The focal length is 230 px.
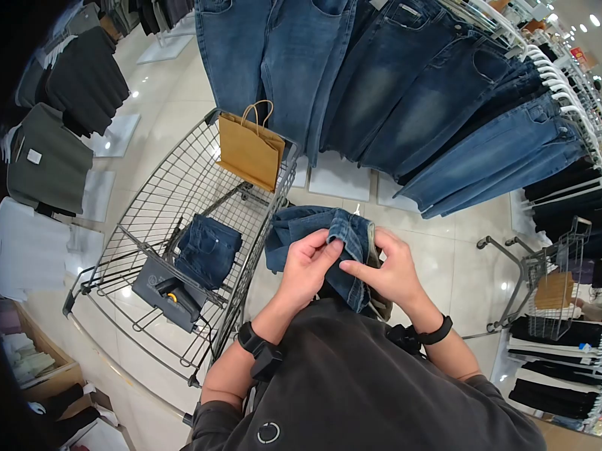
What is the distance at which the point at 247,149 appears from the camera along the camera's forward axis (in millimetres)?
734

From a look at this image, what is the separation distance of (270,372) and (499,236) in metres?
2.581

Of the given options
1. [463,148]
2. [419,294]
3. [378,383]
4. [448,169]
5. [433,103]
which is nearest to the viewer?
[378,383]

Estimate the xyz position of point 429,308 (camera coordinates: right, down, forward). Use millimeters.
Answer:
(182, 121, 280)

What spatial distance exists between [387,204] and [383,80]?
1031 millimetres

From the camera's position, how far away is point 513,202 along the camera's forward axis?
1811 millimetres

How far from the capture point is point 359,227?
0.312m

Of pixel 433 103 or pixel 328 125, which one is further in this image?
pixel 328 125

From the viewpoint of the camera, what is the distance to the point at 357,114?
0.796 meters

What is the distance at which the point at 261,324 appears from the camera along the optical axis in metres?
0.314

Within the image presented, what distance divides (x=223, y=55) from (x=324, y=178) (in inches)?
43.00

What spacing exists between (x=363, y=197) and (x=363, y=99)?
82.8 centimetres

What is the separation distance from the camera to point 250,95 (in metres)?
0.702

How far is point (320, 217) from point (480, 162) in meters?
0.827

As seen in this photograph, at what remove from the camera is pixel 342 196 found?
145.1 cm

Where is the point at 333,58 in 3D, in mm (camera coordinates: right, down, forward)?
(73, -492, 542)

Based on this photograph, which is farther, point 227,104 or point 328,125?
point 328,125

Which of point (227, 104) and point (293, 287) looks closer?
point (293, 287)

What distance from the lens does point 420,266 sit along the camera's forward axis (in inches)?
57.52

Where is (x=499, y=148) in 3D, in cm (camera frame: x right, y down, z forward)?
(71.6, -30.3, 58.0)

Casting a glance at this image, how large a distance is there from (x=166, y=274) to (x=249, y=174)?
1.547 ft

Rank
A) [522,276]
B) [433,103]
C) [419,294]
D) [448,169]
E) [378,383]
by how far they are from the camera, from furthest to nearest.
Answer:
[522,276] → [448,169] → [433,103] → [419,294] → [378,383]

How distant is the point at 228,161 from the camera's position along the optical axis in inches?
34.06
